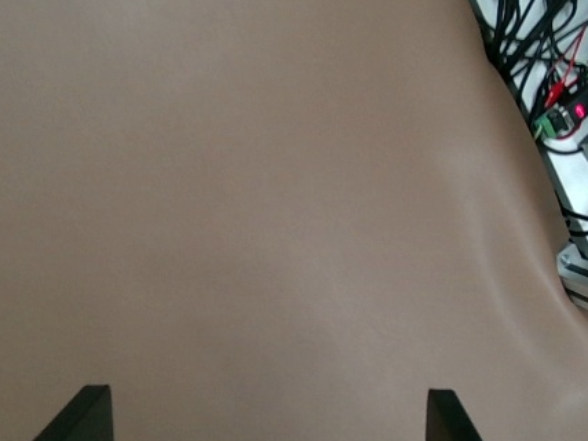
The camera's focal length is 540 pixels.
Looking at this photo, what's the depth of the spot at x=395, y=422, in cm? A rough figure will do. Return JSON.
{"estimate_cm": 60}
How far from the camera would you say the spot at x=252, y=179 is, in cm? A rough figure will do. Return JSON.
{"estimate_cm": 54}
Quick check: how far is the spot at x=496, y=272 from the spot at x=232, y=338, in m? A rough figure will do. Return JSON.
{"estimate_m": 0.31}
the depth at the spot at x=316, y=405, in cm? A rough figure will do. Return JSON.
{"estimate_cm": 59}
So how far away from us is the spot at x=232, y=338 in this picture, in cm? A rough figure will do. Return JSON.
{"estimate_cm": 55}
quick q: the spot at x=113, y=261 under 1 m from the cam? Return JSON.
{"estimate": true}
